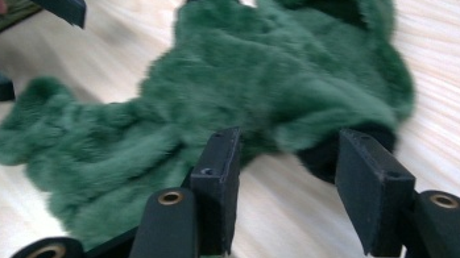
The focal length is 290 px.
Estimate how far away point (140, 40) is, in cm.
24.7
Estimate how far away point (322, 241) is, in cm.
14.5
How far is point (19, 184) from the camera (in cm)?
18.6
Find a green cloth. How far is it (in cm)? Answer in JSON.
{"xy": [285, 67], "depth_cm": 13.6}
